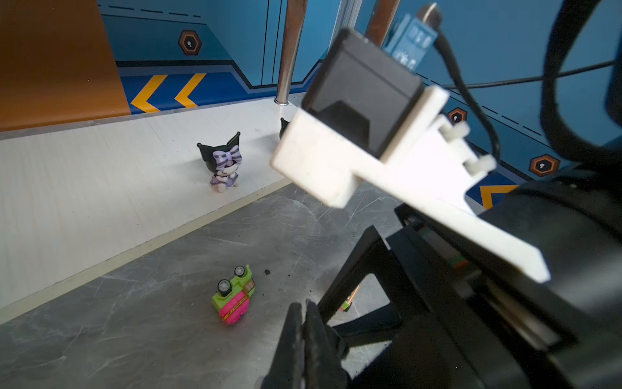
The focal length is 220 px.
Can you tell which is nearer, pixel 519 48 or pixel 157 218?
pixel 157 218

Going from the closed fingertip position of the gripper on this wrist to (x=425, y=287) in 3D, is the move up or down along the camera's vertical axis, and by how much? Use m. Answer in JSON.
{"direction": "up", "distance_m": 0.017}

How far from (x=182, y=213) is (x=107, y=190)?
8.1cm

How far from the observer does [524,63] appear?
1.489ft

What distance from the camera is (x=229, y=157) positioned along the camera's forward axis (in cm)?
23.8

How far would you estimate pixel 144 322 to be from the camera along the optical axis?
0.215 metres

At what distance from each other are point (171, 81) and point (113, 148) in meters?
0.268

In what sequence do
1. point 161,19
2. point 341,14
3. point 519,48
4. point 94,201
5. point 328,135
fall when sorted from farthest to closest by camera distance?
point 341,14 → point 519,48 → point 161,19 → point 94,201 → point 328,135

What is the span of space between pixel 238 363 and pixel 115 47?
0.503m

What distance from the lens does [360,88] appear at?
0.206 feet

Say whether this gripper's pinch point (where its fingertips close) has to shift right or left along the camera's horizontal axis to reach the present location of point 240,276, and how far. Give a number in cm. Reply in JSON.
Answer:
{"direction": "left", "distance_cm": 6.8}

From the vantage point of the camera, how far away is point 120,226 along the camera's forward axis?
20.7cm

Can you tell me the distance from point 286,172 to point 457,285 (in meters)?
0.069

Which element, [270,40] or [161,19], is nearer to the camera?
[161,19]

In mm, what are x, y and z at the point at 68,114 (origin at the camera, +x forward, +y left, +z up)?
(392, 423, 127)

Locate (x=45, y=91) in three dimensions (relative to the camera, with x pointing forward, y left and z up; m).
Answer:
(0.357, 0.424, 0.151)

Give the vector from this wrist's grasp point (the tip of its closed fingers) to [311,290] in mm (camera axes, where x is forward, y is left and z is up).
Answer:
(182, -11, -68)

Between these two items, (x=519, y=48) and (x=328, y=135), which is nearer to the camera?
(x=328, y=135)

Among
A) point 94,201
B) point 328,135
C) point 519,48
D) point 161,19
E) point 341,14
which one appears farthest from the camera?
point 341,14

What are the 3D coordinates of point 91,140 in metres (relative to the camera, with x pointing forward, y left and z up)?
(0.270, 0.263, 0.058)

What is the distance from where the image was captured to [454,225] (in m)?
0.070

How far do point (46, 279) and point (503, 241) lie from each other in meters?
0.283

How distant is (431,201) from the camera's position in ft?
0.224

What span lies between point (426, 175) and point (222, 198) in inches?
8.94

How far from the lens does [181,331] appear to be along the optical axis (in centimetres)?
21.8

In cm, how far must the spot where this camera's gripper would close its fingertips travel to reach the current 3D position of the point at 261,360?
16.8

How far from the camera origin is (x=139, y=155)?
0.271 meters
